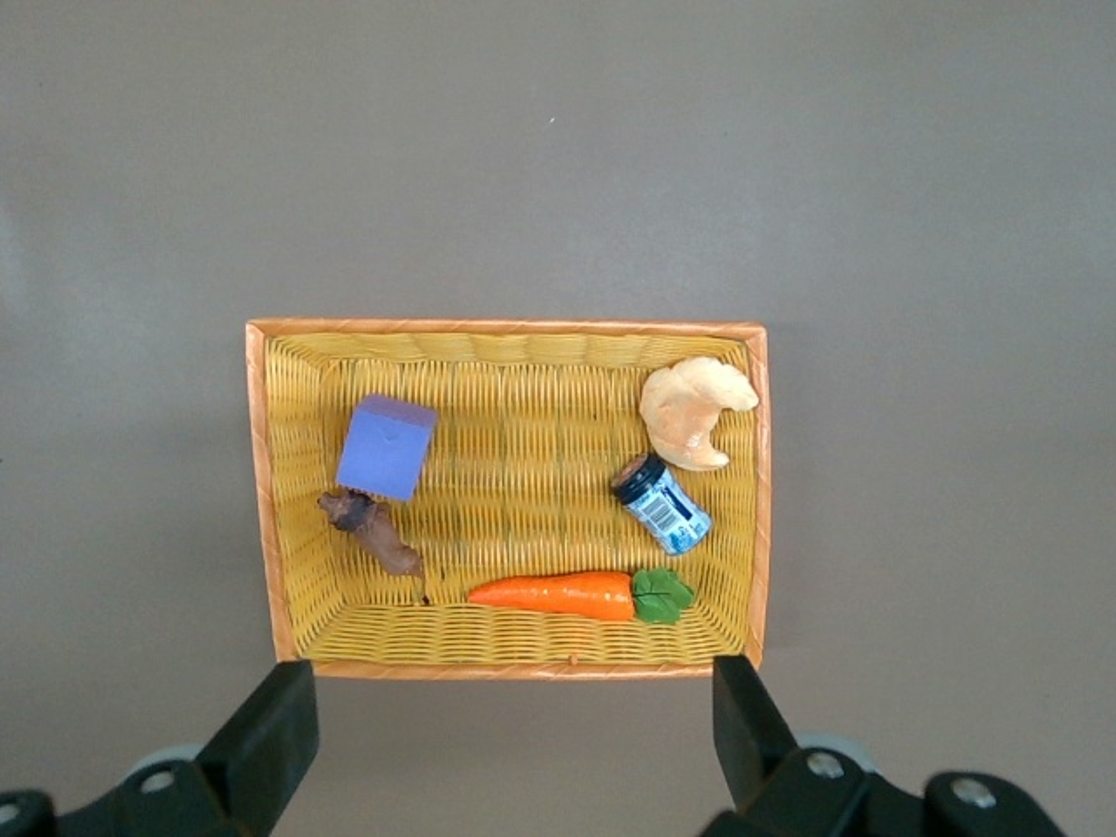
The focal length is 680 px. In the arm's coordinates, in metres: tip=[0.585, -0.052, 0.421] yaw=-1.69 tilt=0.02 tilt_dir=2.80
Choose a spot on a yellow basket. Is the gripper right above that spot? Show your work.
Yellow basket: pixel (536, 400)
Spot straight below the gripper: (546, 427)
Error right in the image ≈ -0.008 m
Error up in the image ≈ 0.023 m
Image right, in the arm's axes = (cos(yaw), sin(yaw)) = (cos(-1.69), sin(-1.69)) = (-0.119, -0.993)
Image up, in the arm's axes = (-sin(yaw), cos(yaw)) = (0.993, -0.119)
Move = error right × image right + error up × image up = -0.008 × (-0.119, -0.993) + 0.023 × (0.993, -0.119) = (0.024, 0.005) m
New position = tip + move = (0.585, -0.052) + (0.024, 0.005) = (0.609, -0.047) m
Distance to move = √(0.024² + 0.005²) = 0.025 m
Lined up (within 0.02 m)? 0.025 ≥ 0.02, so no
